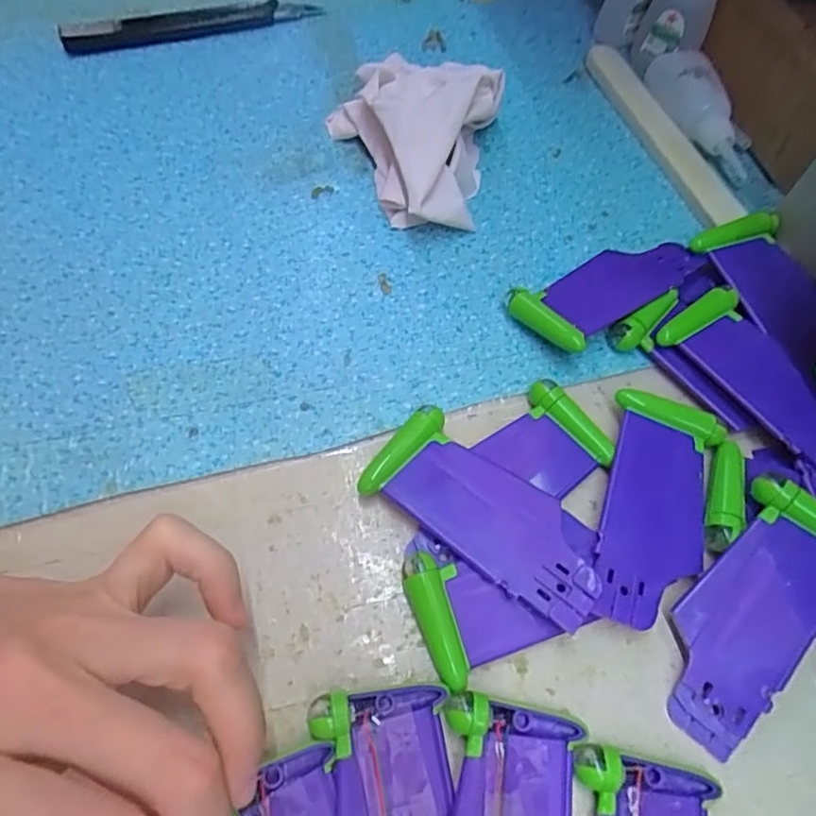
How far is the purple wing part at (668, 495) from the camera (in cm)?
22.0
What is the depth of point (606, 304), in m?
0.261
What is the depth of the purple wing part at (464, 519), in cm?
21.9
